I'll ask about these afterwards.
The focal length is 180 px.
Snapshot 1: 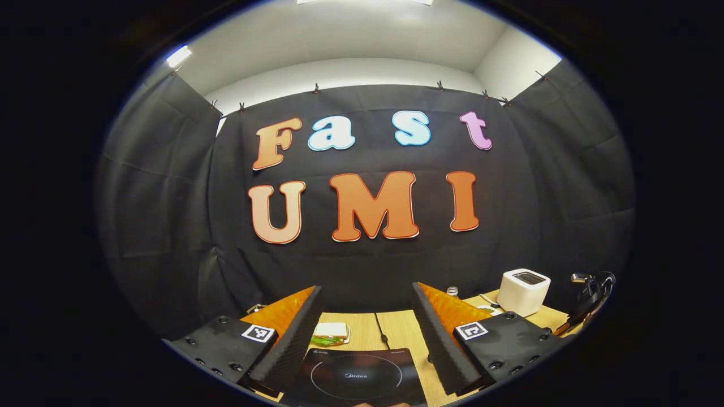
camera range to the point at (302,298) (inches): 4.7
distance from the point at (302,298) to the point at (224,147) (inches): 48.5
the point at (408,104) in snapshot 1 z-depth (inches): 36.5
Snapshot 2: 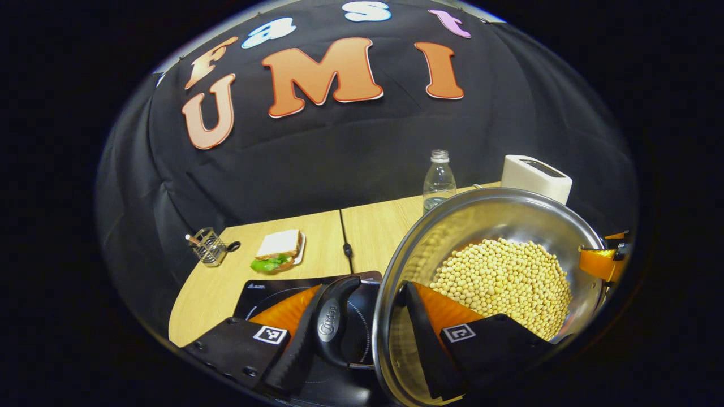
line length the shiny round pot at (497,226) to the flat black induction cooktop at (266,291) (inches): 15.3
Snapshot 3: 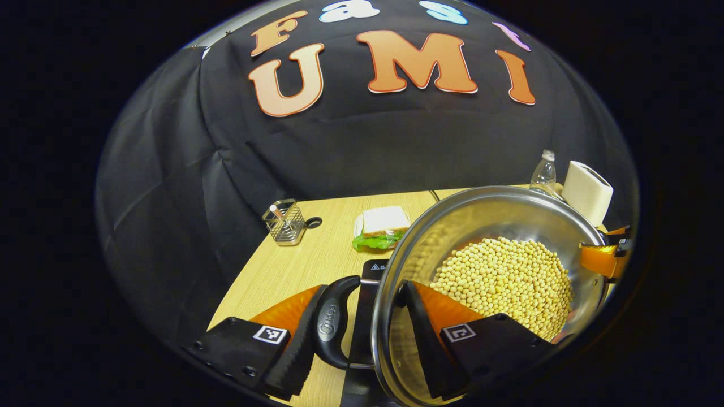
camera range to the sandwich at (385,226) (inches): 15.5
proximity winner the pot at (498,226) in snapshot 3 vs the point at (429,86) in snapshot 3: pot at (498,226) in snapshot 3
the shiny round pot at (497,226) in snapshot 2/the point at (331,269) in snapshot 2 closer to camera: shiny round pot at (497,226) in snapshot 2
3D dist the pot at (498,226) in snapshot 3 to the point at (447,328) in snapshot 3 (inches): 7.6
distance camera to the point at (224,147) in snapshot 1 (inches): 34.1
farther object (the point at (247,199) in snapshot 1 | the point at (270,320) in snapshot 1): point at (247,199) in snapshot 1
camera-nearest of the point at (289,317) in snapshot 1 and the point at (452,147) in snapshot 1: point at (289,317) in snapshot 1
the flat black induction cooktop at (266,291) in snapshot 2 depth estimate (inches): 10.2
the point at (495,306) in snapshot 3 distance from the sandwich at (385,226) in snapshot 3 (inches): 11.6
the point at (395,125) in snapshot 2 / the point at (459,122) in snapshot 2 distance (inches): 9.3
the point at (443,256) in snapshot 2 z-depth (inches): 7.3
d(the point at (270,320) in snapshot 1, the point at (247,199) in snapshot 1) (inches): 35.4
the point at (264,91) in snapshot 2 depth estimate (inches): 16.1
